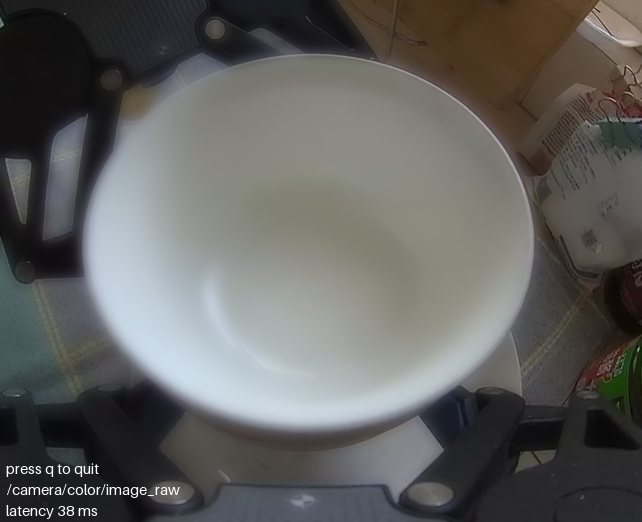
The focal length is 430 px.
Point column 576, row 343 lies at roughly 10 in from the camera.
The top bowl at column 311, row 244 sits 6 in from the camera.
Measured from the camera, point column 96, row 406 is 3 in away.
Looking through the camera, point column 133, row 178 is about 4 in away.
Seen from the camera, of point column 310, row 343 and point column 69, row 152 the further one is point column 69, row 152.
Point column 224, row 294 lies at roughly 5 in from the camera.
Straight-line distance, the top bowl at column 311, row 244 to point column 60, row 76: 4 in.
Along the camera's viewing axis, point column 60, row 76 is 4 in out.
